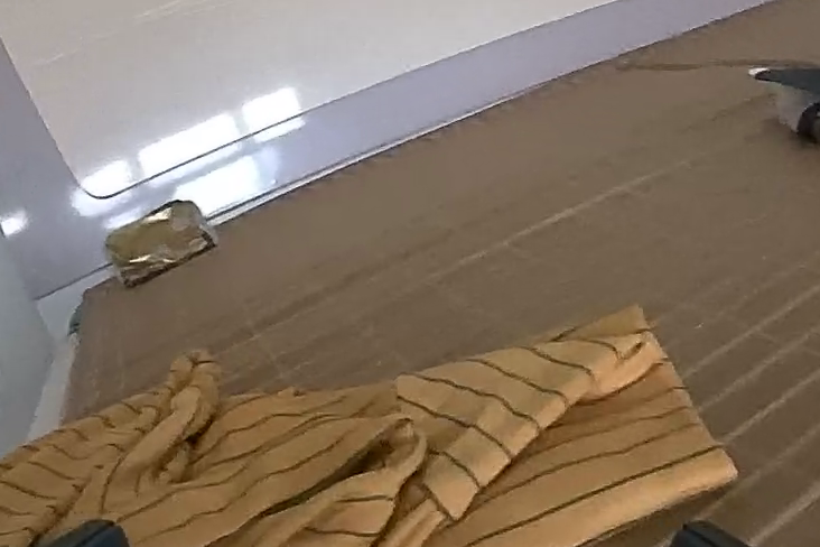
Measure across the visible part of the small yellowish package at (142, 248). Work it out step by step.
Physical size ≈ 14.1 cm
Opposite edges: (108, 266), (205, 217)
Size in pixels = sqrt((205 - 108)^2 + (266 - 217)^2) = 109 px
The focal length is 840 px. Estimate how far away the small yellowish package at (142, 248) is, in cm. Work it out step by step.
Depth = focal length * physical size / size in pixels = 840 * 14.1 / 109 = 108.7 cm
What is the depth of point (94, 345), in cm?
84.0
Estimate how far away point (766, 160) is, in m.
0.601
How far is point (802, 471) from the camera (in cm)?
27.5
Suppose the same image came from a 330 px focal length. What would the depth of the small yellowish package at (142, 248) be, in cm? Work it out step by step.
Depth = focal length * physical size / size in pixels = 330 * 14.1 / 109 = 42.7 cm
